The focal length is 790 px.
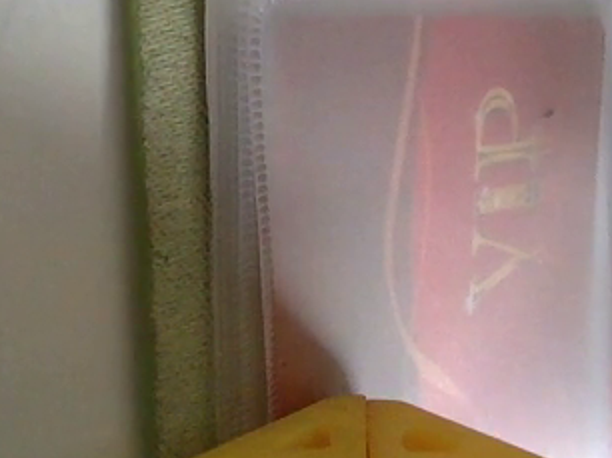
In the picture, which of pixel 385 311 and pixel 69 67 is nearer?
pixel 69 67

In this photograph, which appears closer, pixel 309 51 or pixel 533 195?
pixel 309 51

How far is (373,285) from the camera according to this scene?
9.6cm

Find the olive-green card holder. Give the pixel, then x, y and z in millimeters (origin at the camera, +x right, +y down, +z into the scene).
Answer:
[167, 169], at (-14, -6, 84)

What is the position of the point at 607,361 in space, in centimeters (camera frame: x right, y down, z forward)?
(4.8, 2.1, 12.5)

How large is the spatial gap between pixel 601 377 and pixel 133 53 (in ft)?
0.290

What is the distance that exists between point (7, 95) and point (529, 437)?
86 millimetres

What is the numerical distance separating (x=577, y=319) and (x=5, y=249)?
8.2 cm

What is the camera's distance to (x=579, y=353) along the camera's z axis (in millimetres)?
121

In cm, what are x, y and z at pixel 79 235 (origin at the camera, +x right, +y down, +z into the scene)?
(-2.3, 0.0, 8.2)

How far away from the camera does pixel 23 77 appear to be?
0.247ft

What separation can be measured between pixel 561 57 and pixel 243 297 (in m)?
0.056

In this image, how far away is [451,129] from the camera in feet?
0.322

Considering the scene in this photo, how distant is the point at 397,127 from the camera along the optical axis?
93mm

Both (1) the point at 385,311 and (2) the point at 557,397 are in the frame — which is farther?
(2) the point at 557,397

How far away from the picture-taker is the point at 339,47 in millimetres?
87

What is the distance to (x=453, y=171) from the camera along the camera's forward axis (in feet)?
0.326

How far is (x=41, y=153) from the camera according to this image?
78 millimetres
